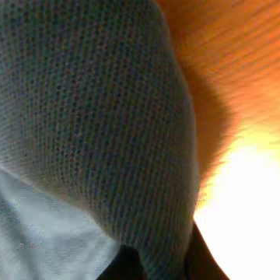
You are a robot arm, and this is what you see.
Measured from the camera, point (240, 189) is 14.7 centimeters away.
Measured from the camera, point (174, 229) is 7.6 centimeters away.
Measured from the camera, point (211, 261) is 5.9 centimeters away.
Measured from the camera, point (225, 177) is 14.6 centimeters away.
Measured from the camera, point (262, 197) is 14.5 centimeters away.
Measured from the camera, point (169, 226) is 7.7 centimeters away.
